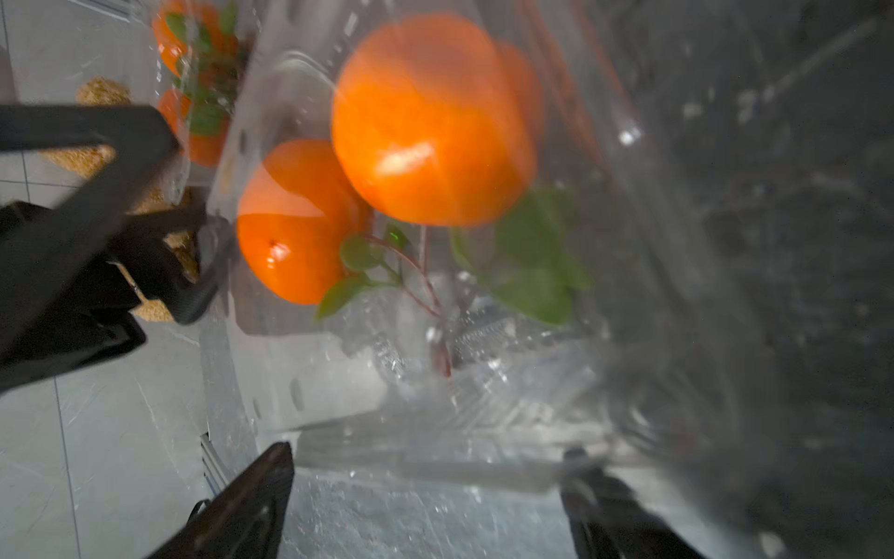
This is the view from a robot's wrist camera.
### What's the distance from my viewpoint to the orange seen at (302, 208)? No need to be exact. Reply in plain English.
The orange seen at (302, 208) sits 5 inches from the camera.

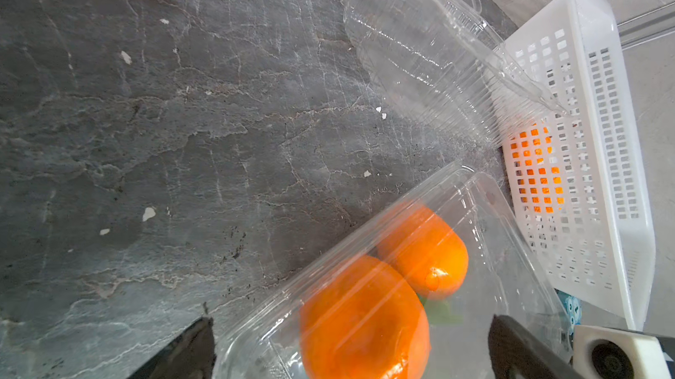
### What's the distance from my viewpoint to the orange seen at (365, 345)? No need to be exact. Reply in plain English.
The orange seen at (365, 345) sits 5 inches from the camera.

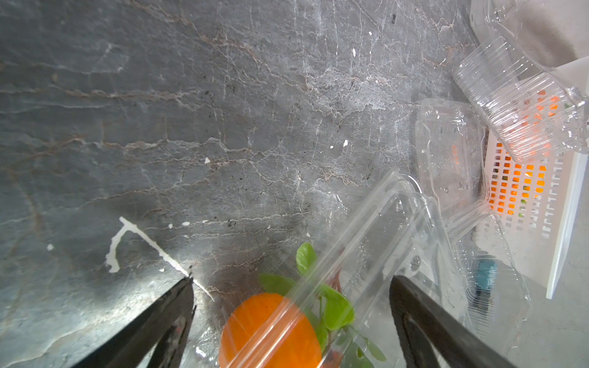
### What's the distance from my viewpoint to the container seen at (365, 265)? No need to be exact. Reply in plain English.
The container seen at (365, 265) sits 8 inches from the camera.

